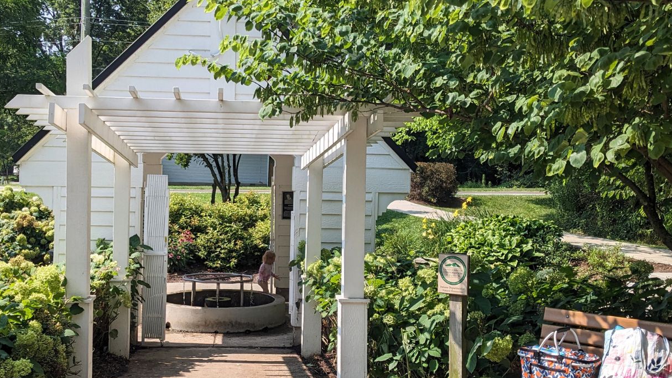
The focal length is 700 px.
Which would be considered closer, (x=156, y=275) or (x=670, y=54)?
(x=670, y=54)

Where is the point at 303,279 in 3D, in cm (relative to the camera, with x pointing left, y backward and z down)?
(41, -875, 113)

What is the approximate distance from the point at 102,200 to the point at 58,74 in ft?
55.1

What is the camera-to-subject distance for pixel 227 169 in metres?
24.8

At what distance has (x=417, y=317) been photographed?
556 centimetres

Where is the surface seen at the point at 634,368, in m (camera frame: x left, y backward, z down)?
(-1.70, -4.06, 1.02)

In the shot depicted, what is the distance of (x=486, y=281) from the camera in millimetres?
5357

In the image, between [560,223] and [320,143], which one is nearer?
[320,143]

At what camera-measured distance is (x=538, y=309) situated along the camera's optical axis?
16.8 ft

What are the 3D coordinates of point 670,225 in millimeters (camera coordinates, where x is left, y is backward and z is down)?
(-5995, -12893, 656)

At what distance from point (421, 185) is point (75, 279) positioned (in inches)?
856

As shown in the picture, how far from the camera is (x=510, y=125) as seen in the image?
3.87 metres

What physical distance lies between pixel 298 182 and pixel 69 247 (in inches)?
190

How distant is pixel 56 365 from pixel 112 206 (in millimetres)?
5374

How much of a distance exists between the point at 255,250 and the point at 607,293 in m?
13.0

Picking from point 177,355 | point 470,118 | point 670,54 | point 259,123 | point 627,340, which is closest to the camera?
point 670,54

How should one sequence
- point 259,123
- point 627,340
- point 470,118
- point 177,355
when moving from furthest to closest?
1. point 177,355
2. point 259,123
3. point 470,118
4. point 627,340

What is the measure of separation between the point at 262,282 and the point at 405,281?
6076 millimetres

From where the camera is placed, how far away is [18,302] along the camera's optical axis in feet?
16.3

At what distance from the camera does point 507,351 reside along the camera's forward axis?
4.76 metres

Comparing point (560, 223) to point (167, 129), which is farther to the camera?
point (560, 223)

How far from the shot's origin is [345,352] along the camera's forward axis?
566 centimetres

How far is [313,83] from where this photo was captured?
4.95 meters
